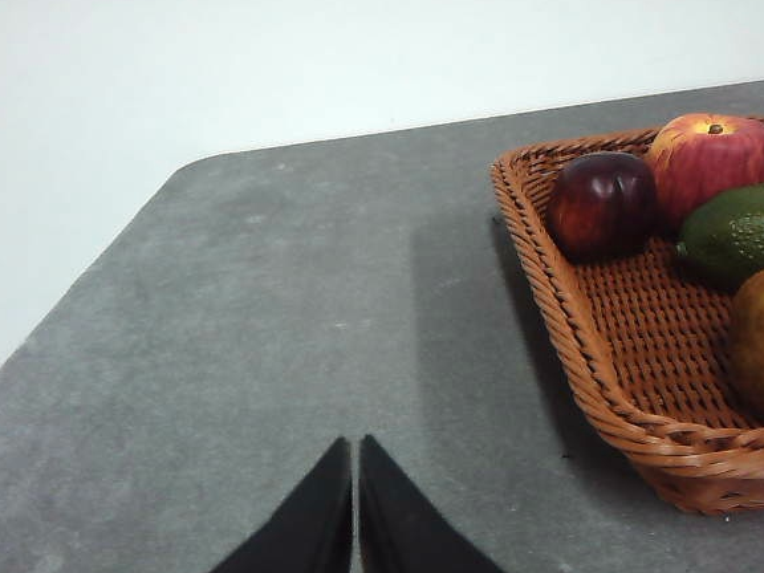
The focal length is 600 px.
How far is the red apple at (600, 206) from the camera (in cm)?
35.7
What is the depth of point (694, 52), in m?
0.66
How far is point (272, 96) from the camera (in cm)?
69.9
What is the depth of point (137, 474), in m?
0.30
